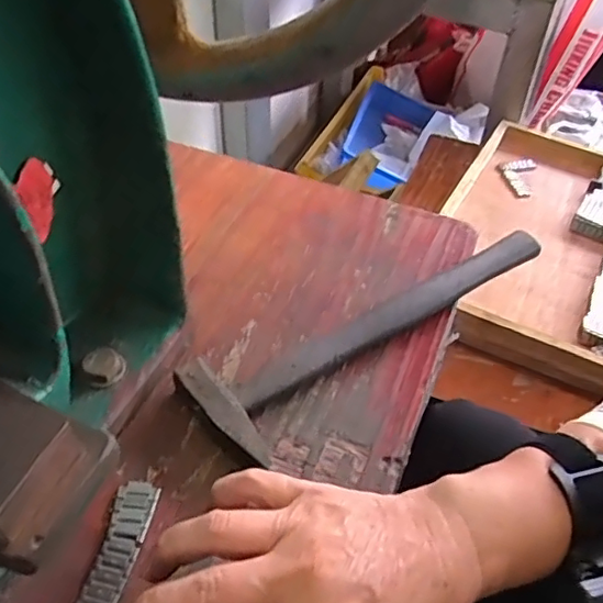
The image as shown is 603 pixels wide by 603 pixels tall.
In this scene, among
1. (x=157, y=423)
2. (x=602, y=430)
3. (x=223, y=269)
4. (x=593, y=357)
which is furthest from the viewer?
(x=593, y=357)

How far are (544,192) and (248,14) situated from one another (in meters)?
0.564

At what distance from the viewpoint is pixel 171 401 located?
0.373m

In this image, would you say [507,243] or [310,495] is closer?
[310,495]

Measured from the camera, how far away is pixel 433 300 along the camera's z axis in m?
0.416

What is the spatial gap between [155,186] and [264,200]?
0.169m

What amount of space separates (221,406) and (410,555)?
13.4 centimetres

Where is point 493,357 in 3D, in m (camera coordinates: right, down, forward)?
(0.211, 0.062, 0.694)

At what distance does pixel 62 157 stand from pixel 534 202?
67.9cm

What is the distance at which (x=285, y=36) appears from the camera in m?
0.325

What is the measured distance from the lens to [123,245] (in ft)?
1.199

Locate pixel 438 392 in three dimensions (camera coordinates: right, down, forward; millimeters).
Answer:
(146, 97, 674)

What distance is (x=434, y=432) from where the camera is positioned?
53.7 cm

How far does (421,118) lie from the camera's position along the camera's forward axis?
5.197ft

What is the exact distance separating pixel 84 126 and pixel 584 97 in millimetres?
1973

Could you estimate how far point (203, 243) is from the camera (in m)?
0.466

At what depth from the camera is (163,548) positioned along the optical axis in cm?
26.5

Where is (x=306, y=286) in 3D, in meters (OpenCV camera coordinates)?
(0.004, -0.010, 0.445)

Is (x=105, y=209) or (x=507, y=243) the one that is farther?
(x=507, y=243)

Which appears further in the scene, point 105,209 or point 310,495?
point 105,209

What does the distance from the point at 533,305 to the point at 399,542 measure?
0.503 metres

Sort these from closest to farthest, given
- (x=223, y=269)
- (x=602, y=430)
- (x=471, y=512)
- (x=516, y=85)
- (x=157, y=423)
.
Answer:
(x=471, y=512) → (x=602, y=430) → (x=157, y=423) → (x=223, y=269) → (x=516, y=85)

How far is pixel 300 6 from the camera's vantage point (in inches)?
42.16
